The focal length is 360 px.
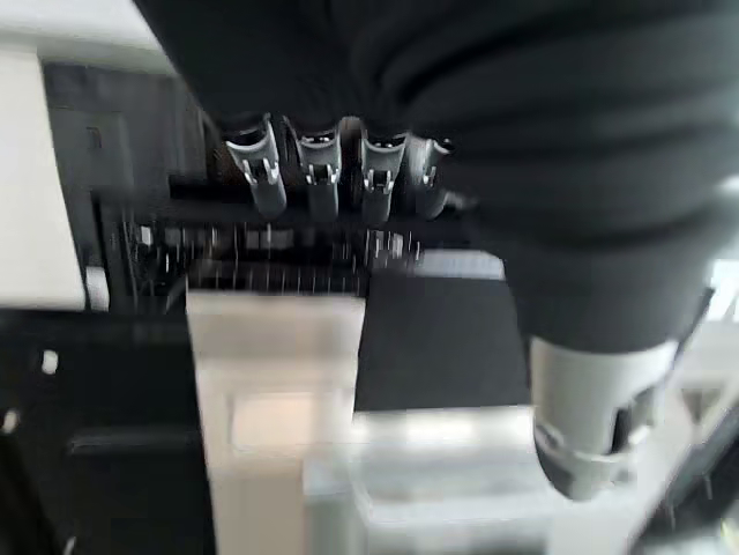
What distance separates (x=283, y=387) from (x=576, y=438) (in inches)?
14.29

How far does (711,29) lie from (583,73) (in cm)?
1.3

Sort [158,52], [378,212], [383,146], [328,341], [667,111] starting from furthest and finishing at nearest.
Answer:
1. [328,341]
2. [158,52]
3. [378,212]
4. [383,146]
5. [667,111]

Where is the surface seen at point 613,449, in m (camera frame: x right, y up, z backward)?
(0.050, -0.032, -0.076)

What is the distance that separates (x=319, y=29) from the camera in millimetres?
59

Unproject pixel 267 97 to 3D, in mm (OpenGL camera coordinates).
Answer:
(-24, 44, -79)

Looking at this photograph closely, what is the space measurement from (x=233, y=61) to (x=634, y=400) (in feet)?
0.336

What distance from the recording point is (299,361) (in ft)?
1.287

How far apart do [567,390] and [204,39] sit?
98 mm

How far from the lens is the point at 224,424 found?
410mm

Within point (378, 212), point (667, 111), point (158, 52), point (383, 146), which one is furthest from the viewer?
point (158, 52)

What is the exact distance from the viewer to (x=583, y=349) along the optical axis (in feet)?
0.222

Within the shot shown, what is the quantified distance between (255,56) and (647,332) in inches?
3.42

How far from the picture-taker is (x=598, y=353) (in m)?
0.067

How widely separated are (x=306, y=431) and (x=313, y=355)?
10.6 cm

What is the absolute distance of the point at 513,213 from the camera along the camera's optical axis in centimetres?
6.1

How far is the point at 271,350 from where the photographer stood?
0.382 m

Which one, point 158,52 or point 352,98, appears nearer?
point 352,98

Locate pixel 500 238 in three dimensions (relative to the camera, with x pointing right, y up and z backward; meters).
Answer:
(0.023, 0.011, -0.066)

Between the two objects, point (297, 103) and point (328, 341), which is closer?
point (297, 103)

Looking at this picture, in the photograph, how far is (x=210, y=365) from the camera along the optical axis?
0.378 metres

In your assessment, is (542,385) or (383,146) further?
(383,146)

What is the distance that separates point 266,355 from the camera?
1.259ft
